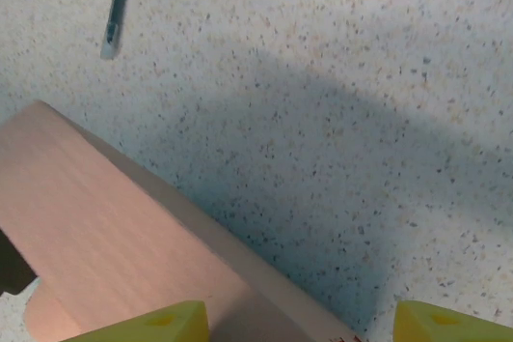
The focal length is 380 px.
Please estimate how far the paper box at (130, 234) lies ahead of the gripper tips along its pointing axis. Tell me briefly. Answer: Approx. 26 mm.
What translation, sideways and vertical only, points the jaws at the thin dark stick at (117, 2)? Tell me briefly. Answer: Slide 159 mm left and 66 mm up.
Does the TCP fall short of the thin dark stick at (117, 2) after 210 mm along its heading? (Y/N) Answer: Y.
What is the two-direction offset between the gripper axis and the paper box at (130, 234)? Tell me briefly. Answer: Go 51 mm left and 7 mm up.
